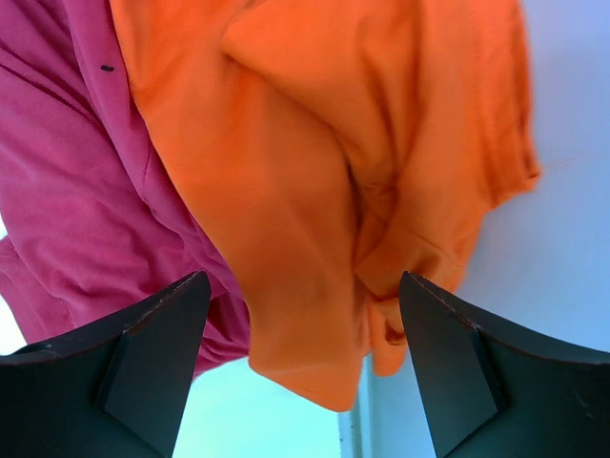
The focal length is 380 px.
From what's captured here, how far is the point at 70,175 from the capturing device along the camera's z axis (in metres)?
0.18

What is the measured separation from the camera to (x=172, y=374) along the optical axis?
10.7 cm

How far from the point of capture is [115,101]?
168 mm

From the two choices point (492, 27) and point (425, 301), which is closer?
point (425, 301)

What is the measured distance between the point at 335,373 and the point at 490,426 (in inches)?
6.07

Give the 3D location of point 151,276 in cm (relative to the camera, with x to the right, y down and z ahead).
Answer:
(-8.4, 2.7, 21.0)

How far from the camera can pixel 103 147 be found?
0.19 m

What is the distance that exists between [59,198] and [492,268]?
9.39 inches

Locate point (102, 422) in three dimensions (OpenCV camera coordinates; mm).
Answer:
(-38, 37, 71)

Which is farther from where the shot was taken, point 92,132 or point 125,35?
point 92,132

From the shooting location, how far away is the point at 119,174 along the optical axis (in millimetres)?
192

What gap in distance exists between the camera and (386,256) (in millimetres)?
181

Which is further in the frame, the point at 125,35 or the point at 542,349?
the point at 125,35

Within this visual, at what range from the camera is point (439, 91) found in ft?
0.54

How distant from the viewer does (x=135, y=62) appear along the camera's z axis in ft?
0.55

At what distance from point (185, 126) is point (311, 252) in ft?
0.27

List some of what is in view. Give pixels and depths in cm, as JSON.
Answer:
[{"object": "magenta t-shirt", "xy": [67, 191], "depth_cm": 18.5}, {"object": "orange t-shirt", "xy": [315, 173], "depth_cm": 17.7}]

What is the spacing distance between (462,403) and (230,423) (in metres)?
0.22
